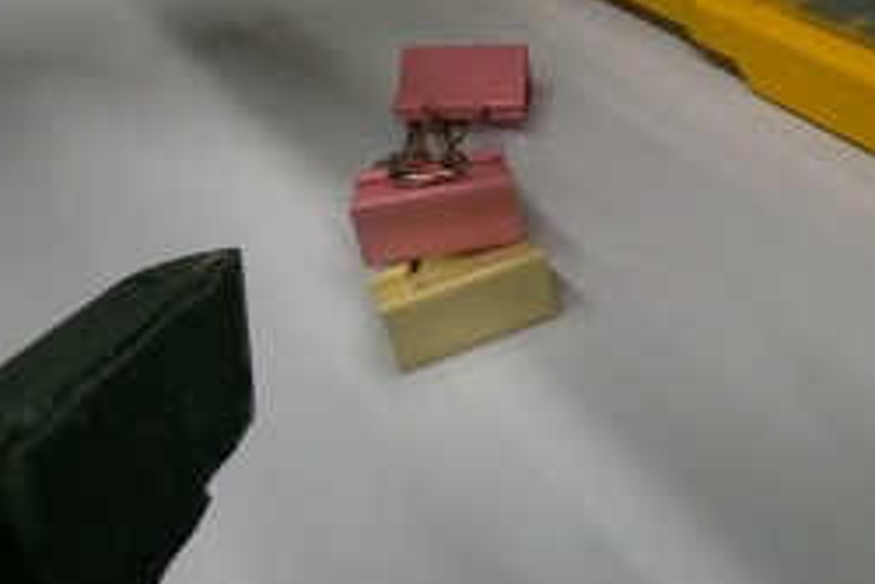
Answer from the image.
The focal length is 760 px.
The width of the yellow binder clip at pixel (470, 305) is 22 millimetres.
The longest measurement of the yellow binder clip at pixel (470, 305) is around 42 millimetres.
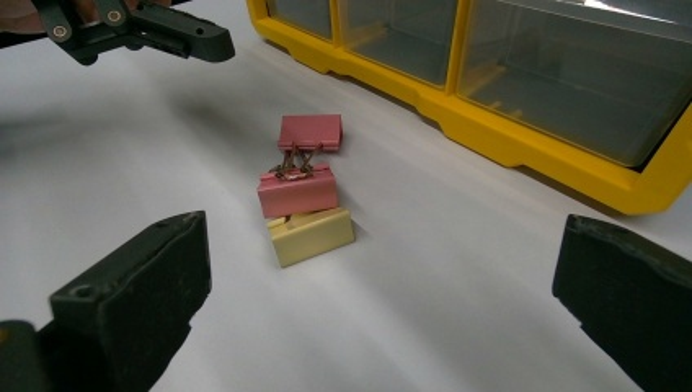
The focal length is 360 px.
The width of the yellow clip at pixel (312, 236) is 22 millimetres.
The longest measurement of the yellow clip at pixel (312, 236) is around 42 millimetres.
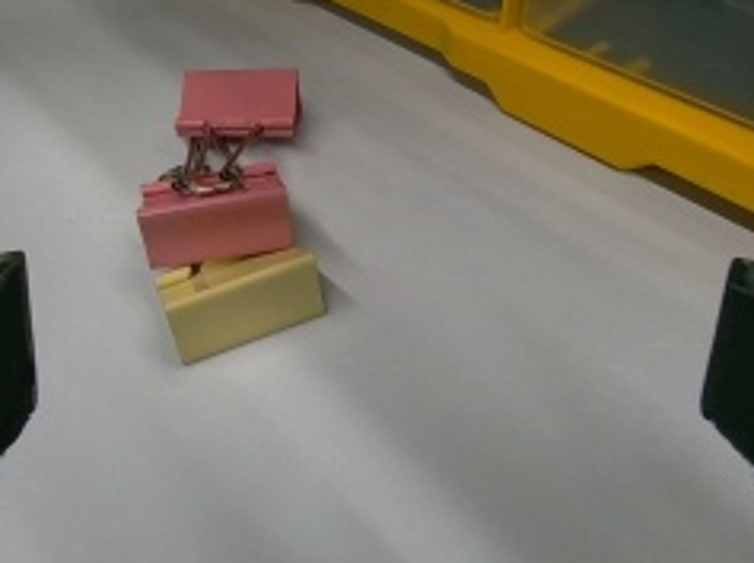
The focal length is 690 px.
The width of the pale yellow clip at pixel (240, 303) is 22 millimetres.
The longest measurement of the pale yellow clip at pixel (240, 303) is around 42 millimetres.
